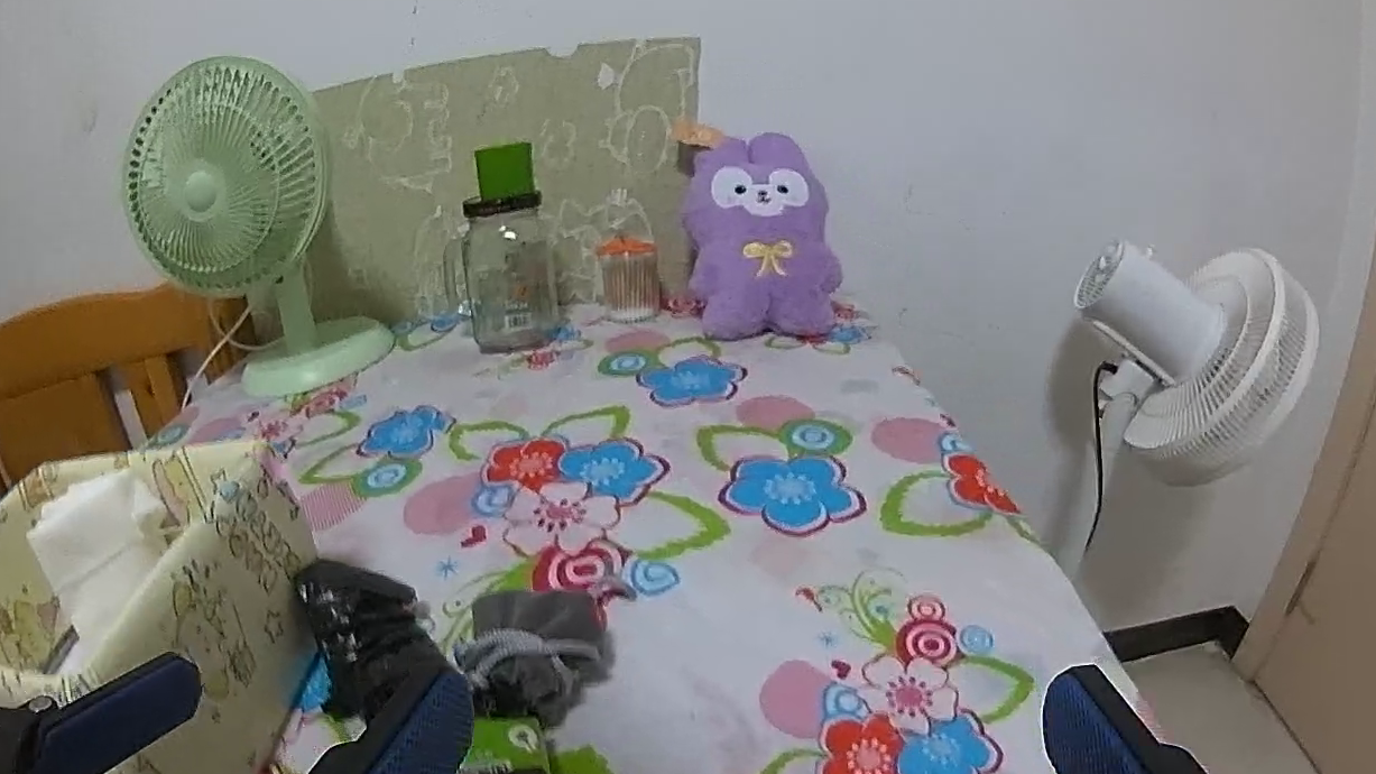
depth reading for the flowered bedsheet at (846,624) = 296 millimeters
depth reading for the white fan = 591 millimeters
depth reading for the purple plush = 587 millimeters
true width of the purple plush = 119 millimeters
